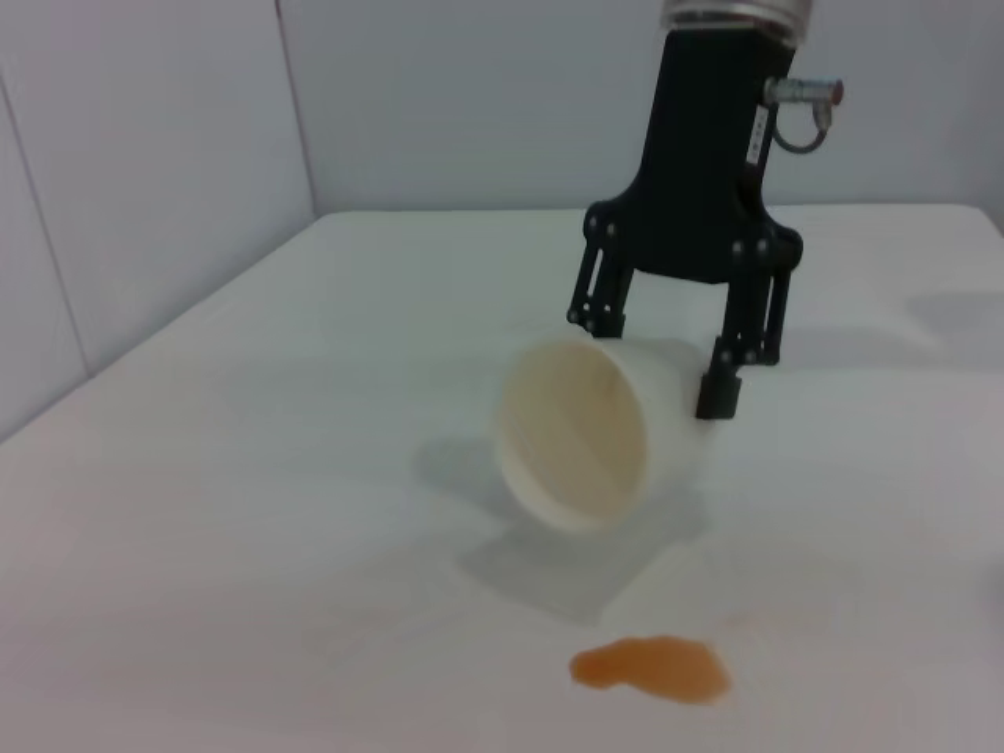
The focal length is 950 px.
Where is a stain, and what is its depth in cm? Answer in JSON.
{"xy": [667, 667], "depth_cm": 34.5}
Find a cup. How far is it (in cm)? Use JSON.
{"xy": [598, 432], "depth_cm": 39.5}
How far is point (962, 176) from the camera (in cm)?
80.2
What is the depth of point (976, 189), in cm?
80.4
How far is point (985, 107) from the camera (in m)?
0.773
